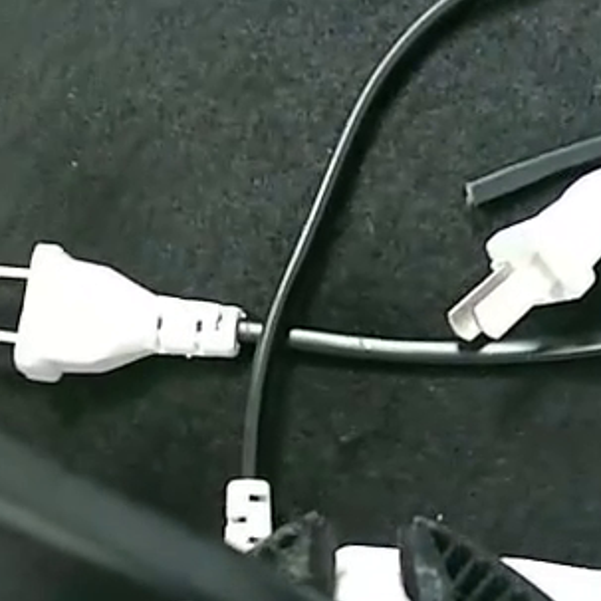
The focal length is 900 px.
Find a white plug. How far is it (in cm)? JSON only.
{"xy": [90, 322], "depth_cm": 16.1}
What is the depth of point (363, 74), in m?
0.17
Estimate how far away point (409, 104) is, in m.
0.17
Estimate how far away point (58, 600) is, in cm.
16.6
